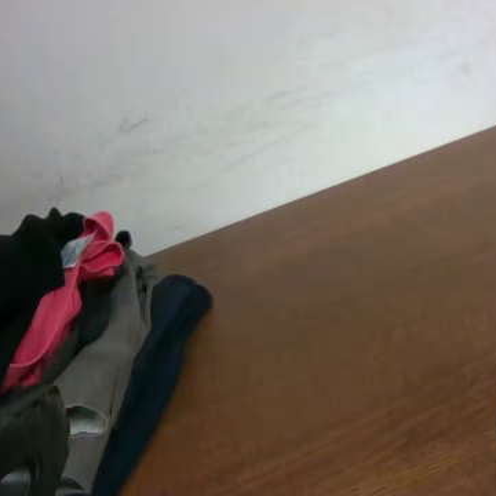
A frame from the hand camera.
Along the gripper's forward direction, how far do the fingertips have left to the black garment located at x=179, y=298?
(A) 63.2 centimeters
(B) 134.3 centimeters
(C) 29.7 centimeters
(C)
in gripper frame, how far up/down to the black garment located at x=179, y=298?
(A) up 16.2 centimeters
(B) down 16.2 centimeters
(B)
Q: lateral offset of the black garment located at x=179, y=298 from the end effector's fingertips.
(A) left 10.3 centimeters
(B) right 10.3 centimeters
(A)
